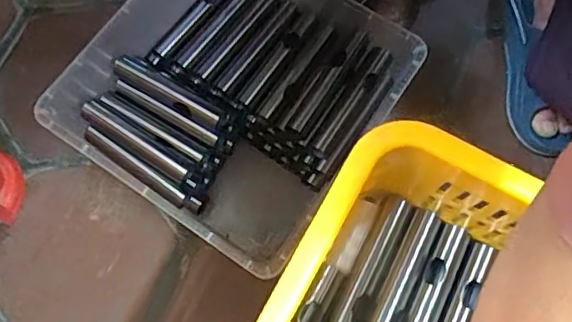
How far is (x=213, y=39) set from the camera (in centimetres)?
64.3

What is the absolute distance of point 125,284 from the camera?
648 mm

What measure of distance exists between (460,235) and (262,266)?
17.6 centimetres

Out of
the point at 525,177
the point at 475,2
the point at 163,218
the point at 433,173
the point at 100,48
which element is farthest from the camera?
the point at 475,2

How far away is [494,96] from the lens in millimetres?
724

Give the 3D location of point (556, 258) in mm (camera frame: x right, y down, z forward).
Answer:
(92, 33, 196)

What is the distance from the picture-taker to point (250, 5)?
65.9 cm

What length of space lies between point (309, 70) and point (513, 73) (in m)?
0.264

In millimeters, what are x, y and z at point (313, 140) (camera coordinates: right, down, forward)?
(30, -22, 604)

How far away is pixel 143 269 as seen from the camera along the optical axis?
2.140ft

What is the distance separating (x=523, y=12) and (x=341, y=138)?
11.73 inches

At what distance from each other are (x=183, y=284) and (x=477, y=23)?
1.658ft

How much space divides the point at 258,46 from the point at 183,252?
255mm

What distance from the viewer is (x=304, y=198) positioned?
2.251 ft

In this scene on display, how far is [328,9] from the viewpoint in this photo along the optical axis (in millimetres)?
655

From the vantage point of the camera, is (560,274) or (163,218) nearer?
(560,274)

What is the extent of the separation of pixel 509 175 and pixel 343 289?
169 mm

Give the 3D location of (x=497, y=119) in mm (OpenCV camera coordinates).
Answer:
(267, -52, 718)

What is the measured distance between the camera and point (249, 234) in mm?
668

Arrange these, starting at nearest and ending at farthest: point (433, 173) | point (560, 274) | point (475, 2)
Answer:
point (560, 274) → point (433, 173) → point (475, 2)

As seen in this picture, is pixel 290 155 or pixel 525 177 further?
pixel 290 155

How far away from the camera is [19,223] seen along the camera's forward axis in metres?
0.670
